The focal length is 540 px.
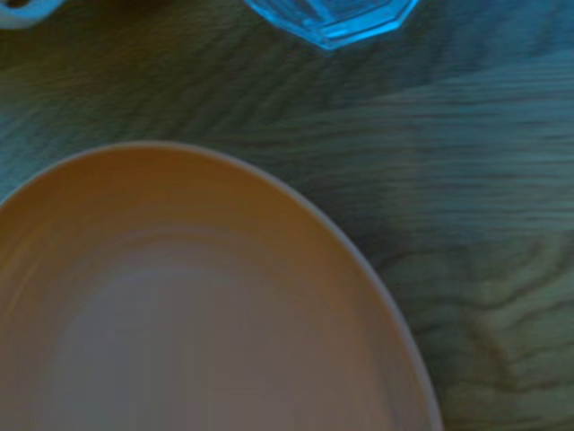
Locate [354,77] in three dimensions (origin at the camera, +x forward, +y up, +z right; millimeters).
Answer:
(176, 46, 20)

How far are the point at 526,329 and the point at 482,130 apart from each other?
2.31 inches

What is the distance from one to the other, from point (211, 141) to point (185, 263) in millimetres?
45

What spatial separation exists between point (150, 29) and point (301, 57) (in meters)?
0.064

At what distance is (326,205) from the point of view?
0.176 meters

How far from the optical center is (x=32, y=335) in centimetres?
19.7

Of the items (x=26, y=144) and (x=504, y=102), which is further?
(x=26, y=144)

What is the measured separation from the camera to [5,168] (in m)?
0.227

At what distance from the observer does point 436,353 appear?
16.0cm

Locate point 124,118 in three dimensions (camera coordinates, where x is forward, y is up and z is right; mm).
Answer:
(208, 38, -66)

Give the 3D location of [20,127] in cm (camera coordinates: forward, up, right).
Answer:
(22.7, 3.8, -11.5)

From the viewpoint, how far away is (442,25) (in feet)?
0.548

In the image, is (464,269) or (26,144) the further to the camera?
(26,144)

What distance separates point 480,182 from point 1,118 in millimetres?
196

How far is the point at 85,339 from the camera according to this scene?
0.197m

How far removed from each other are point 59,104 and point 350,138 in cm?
12.4

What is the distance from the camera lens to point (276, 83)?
18.7 cm

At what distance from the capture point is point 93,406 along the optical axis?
0.191 meters

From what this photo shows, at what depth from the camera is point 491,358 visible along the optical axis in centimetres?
15.5

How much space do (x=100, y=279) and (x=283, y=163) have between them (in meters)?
0.080

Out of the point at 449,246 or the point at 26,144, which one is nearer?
the point at 449,246
